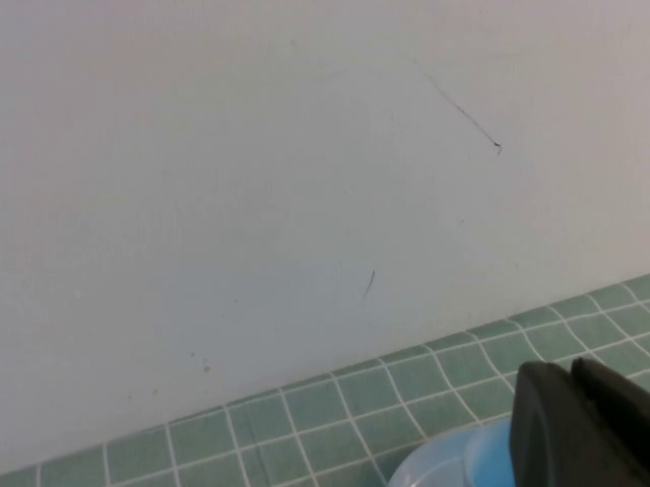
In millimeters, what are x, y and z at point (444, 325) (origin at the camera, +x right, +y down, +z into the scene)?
(115, 75, 610)

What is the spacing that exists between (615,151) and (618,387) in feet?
1.81

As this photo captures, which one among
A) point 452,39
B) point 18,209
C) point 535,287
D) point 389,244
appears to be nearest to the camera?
point 18,209

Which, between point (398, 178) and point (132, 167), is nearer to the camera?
point (132, 167)

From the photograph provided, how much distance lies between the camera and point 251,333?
51.7 centimetres

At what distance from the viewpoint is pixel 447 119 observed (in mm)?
492

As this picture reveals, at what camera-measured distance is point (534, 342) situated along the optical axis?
2.057 feet

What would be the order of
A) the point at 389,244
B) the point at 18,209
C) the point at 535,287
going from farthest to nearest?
the point at 535,287 > the point at 389,244 > the point at 18,209

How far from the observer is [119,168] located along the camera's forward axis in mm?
403

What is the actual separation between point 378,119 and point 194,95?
0.14m

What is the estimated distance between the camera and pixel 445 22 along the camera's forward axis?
0.45 meters

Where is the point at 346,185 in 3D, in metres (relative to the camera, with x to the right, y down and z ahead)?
(0.015, -0.051, 0.485)

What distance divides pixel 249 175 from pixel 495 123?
0.701ft

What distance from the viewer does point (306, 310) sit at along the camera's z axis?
530 millimetres

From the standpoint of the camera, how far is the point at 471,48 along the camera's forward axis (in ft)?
1.53

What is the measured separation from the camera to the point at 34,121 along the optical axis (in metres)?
0.37

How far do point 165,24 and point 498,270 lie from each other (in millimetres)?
384

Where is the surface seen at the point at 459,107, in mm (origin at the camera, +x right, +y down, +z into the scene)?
(104, -113, 490)

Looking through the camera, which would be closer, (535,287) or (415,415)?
(415,415)

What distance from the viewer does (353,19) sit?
41.6 cm

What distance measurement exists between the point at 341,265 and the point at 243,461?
0.583 feet

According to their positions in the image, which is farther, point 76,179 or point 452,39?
point 452,39

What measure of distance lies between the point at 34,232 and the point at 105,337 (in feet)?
0.33
